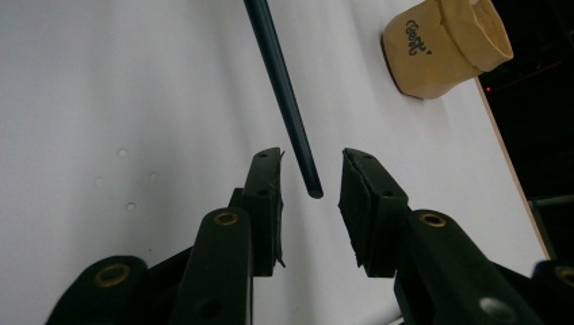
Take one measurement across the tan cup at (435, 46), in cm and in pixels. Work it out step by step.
Real size ≈ 10.2 cm
Edge pixels: (389, 70), (498, 15)
Apparent size = sqrt((498 - 389)^2 + (70 - 15)^2) = 122 px
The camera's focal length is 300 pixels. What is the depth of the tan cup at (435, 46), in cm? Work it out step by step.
Depth = focal length * real size / apparent size = 300 * 10.2 / 122 = 25.1 cm
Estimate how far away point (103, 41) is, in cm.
12.6
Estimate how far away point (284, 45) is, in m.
0.19
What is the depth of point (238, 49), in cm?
17.0
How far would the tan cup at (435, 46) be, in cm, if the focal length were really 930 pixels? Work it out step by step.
Depth = focal length * real size / apparent size = 930 * 10.2 / 122 = 77.8 cm
